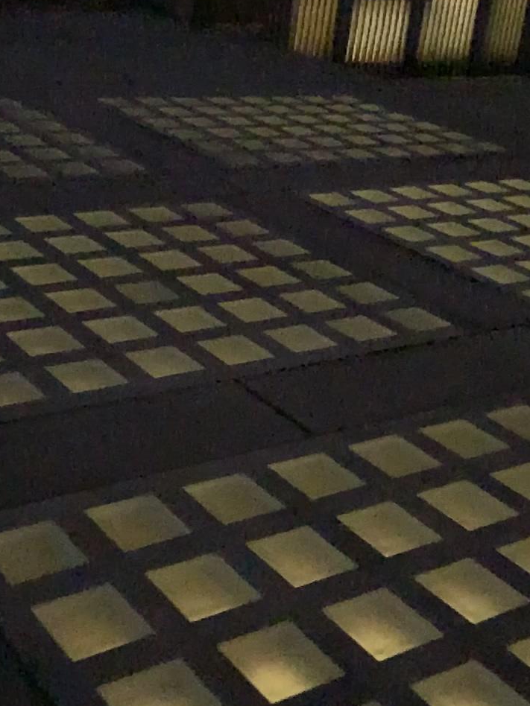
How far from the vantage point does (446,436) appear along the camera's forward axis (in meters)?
3.37

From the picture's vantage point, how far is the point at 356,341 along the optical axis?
391 cm

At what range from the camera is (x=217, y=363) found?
142 inches

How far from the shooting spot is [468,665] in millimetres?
2424

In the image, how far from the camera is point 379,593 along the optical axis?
2616 mm

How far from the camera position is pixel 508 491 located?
3122mm

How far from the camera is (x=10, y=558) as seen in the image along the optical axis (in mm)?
2533

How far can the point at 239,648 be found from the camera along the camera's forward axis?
238cm

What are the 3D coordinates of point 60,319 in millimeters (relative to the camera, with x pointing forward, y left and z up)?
(3751, 650, 107)

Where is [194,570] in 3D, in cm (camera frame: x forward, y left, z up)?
(260, 15, -47)

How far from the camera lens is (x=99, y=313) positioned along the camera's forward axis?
12.6 ft
